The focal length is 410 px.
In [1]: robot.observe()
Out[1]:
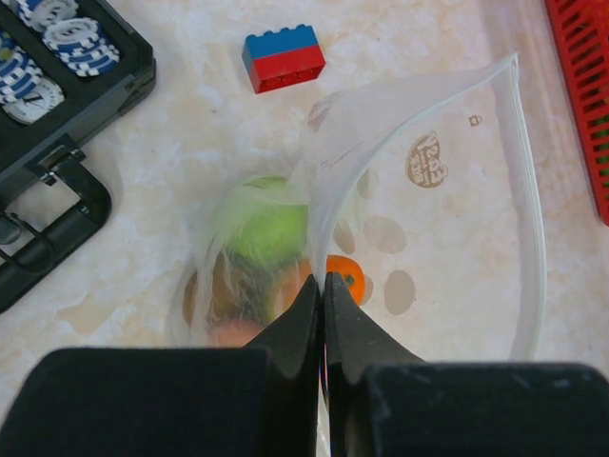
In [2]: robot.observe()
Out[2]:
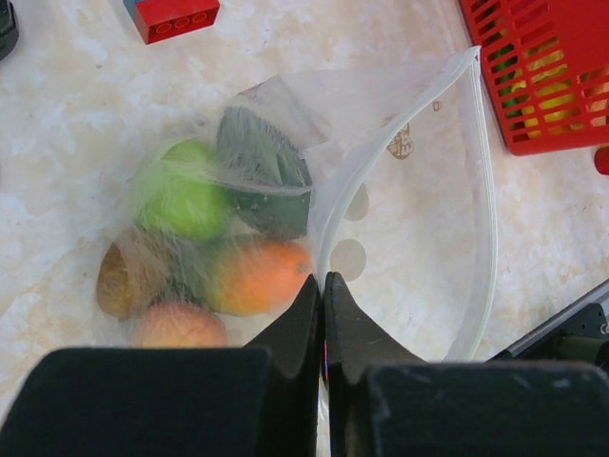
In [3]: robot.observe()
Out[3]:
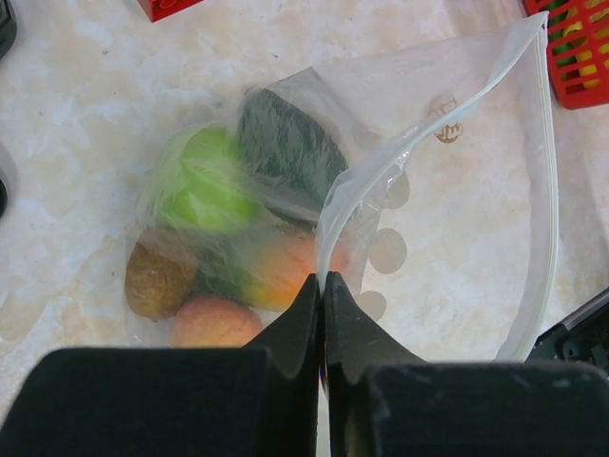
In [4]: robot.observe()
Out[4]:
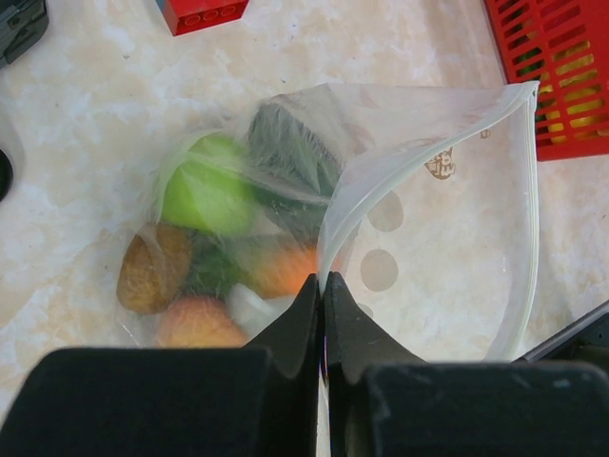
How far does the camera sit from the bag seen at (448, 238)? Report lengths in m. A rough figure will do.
0.44 m
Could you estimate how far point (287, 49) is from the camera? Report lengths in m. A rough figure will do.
0.38 m
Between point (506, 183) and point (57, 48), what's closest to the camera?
Point (57, 48)
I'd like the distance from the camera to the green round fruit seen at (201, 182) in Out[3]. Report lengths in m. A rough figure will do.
0.25 m
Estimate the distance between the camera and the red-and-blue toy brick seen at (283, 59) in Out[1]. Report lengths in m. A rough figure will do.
0.36 m
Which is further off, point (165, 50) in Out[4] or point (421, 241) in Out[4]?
Point (421, 241) in Out[4]
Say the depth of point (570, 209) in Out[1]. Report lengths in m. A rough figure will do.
0.46 m
